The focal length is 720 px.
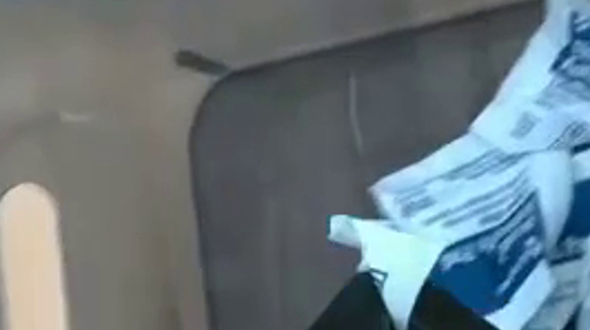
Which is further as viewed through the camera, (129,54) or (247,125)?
(247,125)

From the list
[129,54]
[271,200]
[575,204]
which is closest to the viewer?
[575,204]

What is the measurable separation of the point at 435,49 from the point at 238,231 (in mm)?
78

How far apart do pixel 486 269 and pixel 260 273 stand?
0.071 metres

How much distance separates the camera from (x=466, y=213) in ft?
0.555

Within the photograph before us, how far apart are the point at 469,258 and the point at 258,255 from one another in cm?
6.8

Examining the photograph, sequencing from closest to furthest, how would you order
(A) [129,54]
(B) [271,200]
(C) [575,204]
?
1. (C) [575,204]
2. (A) [129,54]
3. (B) [271,200]

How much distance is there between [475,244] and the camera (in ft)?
0.546

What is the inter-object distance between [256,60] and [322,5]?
3.2 cm

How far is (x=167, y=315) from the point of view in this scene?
0.225 m

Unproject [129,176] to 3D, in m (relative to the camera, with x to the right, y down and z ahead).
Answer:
(-0.048, 0.003, 0.212)

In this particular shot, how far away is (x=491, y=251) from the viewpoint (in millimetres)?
165

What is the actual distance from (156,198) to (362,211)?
70mm

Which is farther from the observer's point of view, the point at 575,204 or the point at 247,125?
the point at 247,125

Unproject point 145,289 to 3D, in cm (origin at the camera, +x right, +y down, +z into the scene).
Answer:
(-4.6, 3.9, 22.4)

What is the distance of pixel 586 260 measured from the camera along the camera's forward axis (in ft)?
0.505

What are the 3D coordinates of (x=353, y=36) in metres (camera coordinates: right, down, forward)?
(0.016, -0.036, 0.200)

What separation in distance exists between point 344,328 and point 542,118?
0.102m

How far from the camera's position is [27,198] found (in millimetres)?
174

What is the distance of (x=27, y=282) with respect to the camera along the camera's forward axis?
17.2 centimetres

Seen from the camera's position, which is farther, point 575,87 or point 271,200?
point 271,200

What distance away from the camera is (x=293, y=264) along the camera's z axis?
20.5 cm

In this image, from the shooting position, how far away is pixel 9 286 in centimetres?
16.8
